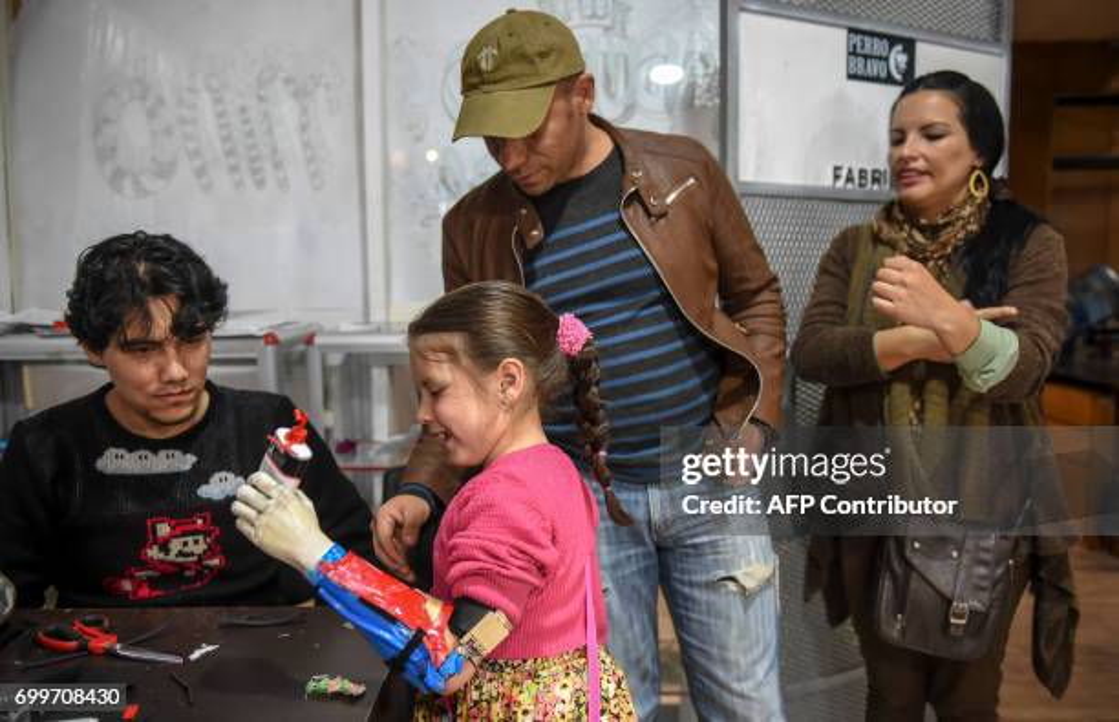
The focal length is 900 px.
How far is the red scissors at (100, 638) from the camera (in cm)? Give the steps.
Opposite edges: (36, 640), (183, 657)
Physical span parallel to the image plane: about 20.5 cm
Span in the image = sqrt((183 - 36)^2 + (657 - 640)^2) = 148 px
Depth = focal length * physical span / span in the image = 900 * 20.5 / 148 = 124.7 cm
